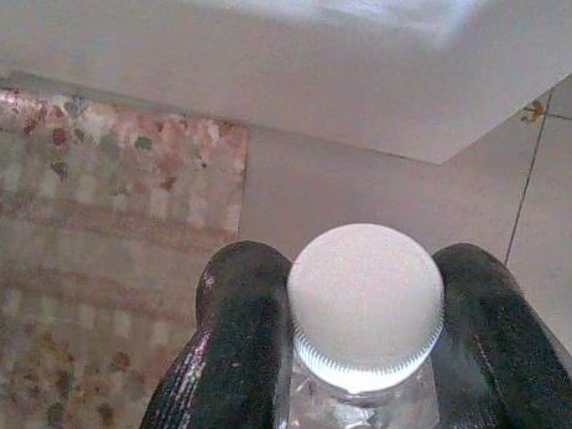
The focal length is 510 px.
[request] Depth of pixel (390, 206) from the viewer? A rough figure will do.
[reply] approx. 61 cm
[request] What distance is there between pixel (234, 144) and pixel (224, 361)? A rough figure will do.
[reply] approx. 60 cm
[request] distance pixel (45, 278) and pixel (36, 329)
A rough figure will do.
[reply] approx. 7 cm
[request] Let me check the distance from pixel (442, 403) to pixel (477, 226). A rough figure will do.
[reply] approx. 56 cm
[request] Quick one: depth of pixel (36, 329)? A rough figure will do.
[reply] approx. 70 cm
